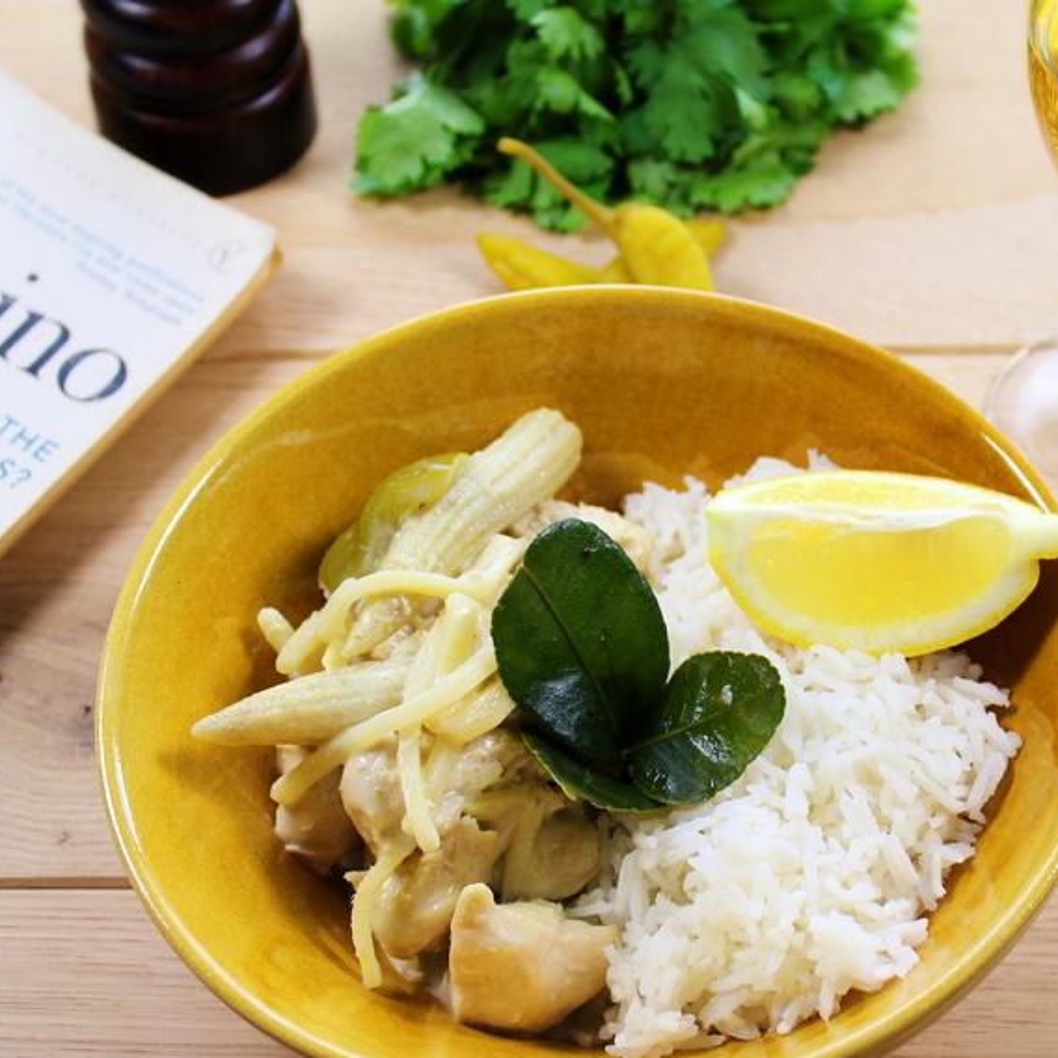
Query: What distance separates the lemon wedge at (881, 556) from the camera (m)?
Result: Around 0.531 m.
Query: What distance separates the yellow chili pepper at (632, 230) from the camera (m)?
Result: Around 0.664 m.
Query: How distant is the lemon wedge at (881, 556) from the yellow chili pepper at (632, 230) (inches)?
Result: That's roughly 6.4 in.
